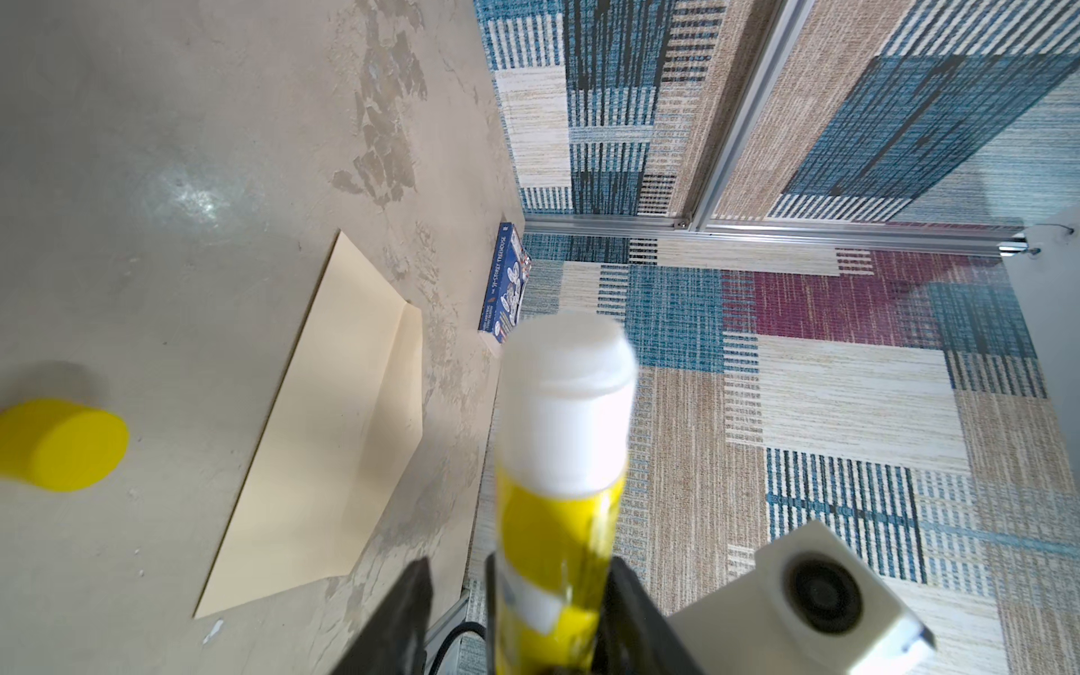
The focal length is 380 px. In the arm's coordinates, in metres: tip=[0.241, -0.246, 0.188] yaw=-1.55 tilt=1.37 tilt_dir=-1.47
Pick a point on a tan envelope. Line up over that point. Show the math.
Tan envelope: at (339, 422)
Where the gripper would land: (57, 460)
Gap right in the image ≈ 0.144 m
Gap up in the image ≈ -0.090 m, ignoring height (the point only appears above the landing spot because of the viewpoint)
Image right, in the arm's axes = (cos(yaw), sin(yaw)) = (cos(-1.55), sin(-1.55)) = (0.021, -1.000)
Image up, in the arm's axes = (-sin(yaw), cos(yaw)) = (1.000, 0.021)
Move = gap right × image right + gap up × image up = 0.144 × (0.021, -1.000) + (-0.090) × (1.000, 0.021) = (-0.087, -0.146) m
Goal = tip + move = (0.241, -0.246) + (-0.087, -0.146) = (0.154, -0.392) m
Distance to move = √((-0.087)² + (-0.146)²) = 0.170 m
Lined up before moving (within 0.02 m)? 0.170 ≥ 0.02, so no
